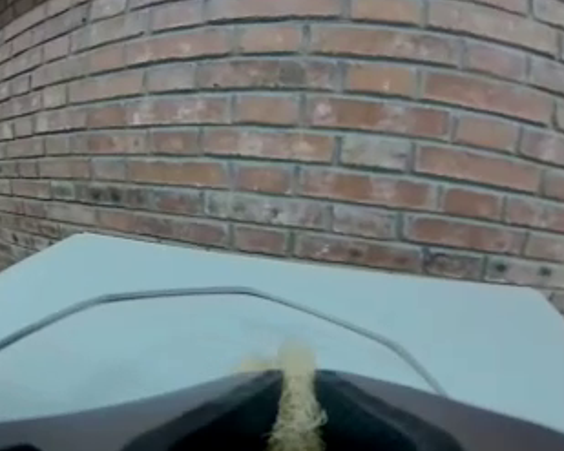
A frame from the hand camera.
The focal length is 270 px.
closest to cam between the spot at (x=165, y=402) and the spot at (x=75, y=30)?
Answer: It looks like the spot at (x=165, y=402) is nearer.
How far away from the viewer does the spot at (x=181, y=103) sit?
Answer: It's about 0.473 meters away.
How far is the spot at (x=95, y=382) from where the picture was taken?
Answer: It's roughly 0.191 meters from the lens.
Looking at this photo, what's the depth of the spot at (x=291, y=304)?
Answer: I'd say 0.309 meters.
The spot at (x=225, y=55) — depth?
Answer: Estimated at 0.429 meters.
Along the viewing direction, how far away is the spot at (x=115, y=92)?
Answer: About 0.496 meters.
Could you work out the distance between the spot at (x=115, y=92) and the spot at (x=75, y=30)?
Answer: Approximately 0.210 meters.
